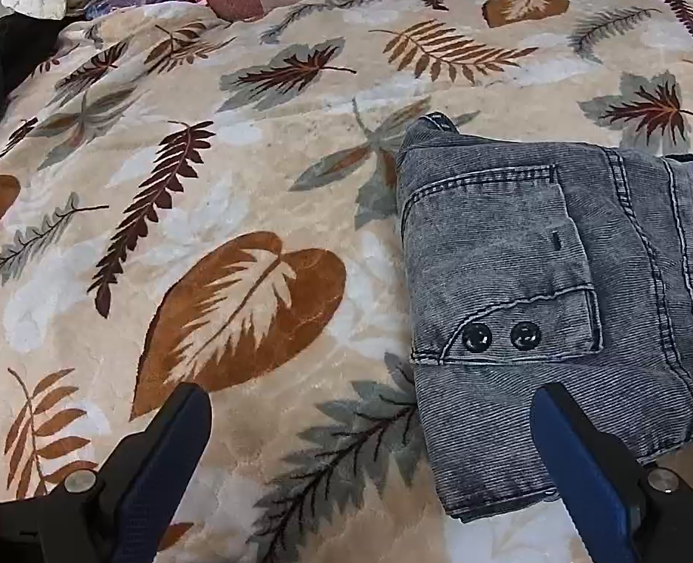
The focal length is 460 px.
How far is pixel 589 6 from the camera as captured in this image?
1.603 feet

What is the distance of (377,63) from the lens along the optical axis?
0.443 meters

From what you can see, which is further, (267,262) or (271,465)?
(267,262)

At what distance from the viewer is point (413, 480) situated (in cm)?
21.8

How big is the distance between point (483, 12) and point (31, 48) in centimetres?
75.4

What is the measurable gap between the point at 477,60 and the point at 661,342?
14.07 inches

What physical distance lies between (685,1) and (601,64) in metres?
0.390

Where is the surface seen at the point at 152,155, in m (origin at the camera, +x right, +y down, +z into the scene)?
(-0.194, -0.123, 0.410)

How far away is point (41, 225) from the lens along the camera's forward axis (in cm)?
38.0

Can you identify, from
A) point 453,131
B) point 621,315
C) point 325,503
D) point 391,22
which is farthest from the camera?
point 391,22

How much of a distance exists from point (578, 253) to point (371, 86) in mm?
288

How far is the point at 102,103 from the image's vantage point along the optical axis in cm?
48.4

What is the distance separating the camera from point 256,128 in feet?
1.323

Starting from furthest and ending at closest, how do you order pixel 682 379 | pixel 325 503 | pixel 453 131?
pixel 453 131 > pixel 325 503 > pixel 682 379

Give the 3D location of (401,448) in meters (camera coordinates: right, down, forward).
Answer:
(0.028, 0.088, 0.226)

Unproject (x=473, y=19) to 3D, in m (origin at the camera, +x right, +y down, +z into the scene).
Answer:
(0.157, -0.328, 0.483)

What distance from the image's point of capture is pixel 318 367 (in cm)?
25.5

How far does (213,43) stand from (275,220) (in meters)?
0.390

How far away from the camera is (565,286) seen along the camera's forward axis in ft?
0.669

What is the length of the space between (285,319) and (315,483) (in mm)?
102

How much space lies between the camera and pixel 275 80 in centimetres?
45.7

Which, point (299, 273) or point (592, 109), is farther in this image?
point (592, 109)

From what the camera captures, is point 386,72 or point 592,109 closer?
point 592,109
